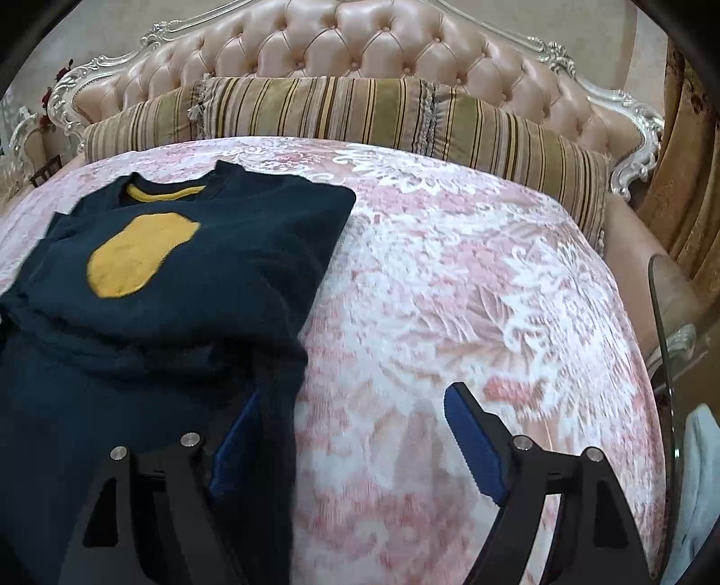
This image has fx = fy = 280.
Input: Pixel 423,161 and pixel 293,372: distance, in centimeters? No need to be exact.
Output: 30
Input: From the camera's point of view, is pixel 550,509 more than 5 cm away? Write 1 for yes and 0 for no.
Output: 1
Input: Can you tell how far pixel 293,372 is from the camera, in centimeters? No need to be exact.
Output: 11
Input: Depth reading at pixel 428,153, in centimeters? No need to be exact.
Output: 53
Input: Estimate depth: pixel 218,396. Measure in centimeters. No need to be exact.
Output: 11
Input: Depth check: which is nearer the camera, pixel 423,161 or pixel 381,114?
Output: pixel 423,161
